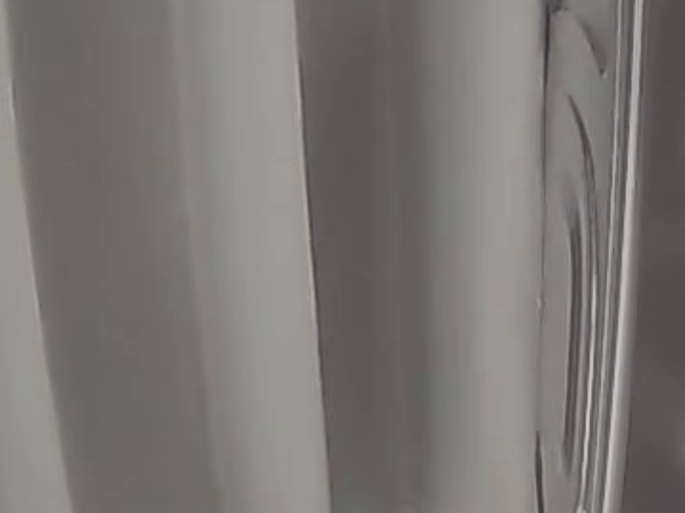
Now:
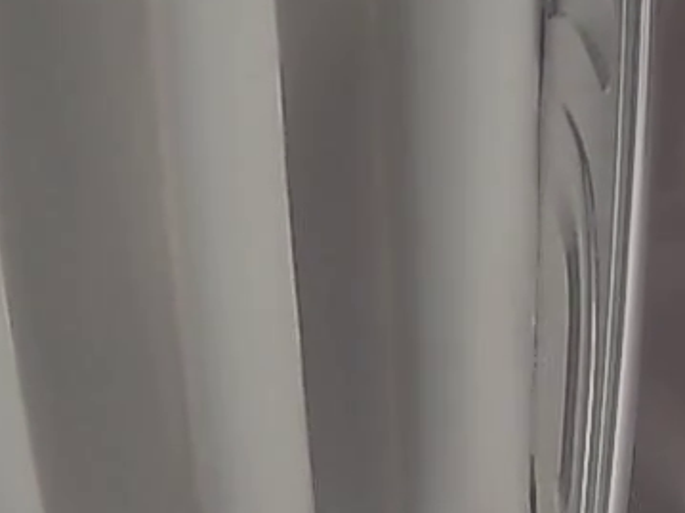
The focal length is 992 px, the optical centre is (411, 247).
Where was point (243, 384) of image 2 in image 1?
[260, 364]
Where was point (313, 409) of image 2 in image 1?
[328, 387]
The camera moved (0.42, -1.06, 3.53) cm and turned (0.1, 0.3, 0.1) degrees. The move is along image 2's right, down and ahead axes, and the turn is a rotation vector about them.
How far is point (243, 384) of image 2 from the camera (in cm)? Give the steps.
Match in image 1: (260, 364)
Lens distortion: small
Corrected for the turn = (260, 364) rotated by (-0.1, -0.3, -0.1) degrees = (255, 366)
Parallax in y = 366 - 384 = -18 px
Pixels from centre = 366 - 247 = 119 px
Depth = (focal length * move down - pixels from centre * move ahead) / parallax = (992 * (-1.06) - 119 * 3.53) / (-18) = (-1051.52 - 420.07) / (-18) = -1471.59 / (-18) = 81.8 cm
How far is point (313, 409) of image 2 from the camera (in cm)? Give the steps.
Match in image 1: (328, 387)
Lens distortion: small
Corrected for the turn = (328, 387) rotated by (-0.1, -0.3, -0.1) degrees = (323, 389)
Parallax in y = 389 - 409 = -20 px
Pixels from centre = 389 - 247 = 142 px
Depth = (focal length * move down - pixels from centre * move ahead) / parallax = (992 * (-1.06) - 142 * 3.53) / (-20) = (-1051.52 - 501.26) / (-20) = -1552.78 / (-20) = 77.6 cm
